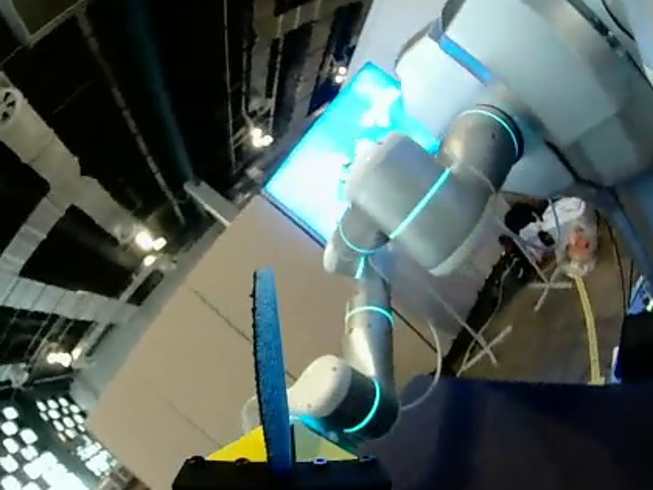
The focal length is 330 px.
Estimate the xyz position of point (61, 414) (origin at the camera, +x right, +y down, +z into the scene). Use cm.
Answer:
(-595.3, 361.3, 486.3)

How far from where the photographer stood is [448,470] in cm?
55.0

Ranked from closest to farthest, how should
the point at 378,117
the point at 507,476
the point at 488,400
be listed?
the point at 507,476 < the point at 488,400 < the point at 378,117

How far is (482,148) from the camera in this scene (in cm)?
42.7

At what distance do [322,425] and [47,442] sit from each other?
806.2cm

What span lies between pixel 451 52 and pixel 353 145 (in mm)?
1464

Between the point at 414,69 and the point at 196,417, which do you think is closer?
the point at 414,69

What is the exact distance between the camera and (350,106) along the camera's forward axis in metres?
1.794

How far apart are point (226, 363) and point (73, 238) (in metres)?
4.470

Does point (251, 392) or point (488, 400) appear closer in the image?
point (488, 400)

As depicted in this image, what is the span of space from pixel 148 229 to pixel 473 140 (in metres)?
6.968

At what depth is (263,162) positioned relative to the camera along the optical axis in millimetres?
7192

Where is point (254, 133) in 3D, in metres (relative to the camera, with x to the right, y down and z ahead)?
(-1.470, -2.435, 6.657)

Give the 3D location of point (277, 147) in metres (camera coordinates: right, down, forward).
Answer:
(-1.033, -2.202, 7.058)

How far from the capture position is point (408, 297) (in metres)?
2.309

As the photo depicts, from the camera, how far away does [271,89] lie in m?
6.212

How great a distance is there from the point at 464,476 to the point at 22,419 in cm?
818.6

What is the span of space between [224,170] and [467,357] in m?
6.273

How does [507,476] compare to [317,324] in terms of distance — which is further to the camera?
[317,324]

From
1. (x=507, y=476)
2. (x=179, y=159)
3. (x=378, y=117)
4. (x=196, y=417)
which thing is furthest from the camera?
(x=179, y=159)

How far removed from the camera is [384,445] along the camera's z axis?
0.828 metres

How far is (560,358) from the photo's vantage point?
1.338 meters

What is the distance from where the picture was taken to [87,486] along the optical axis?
435.5cm
